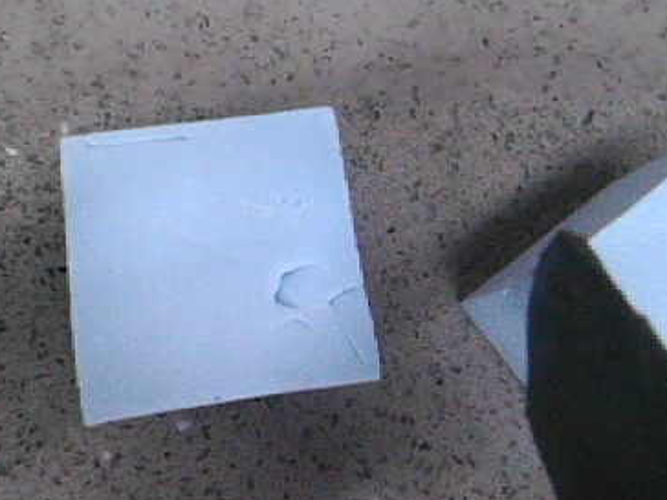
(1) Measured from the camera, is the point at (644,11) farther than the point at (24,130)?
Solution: Yes.
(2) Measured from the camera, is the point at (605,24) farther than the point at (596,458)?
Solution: Yes.
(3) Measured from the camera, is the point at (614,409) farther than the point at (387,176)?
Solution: No.
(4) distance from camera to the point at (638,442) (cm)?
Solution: Around 8.7 centimetres.
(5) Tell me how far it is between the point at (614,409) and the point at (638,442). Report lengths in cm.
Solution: Around 0.4 centimetres.
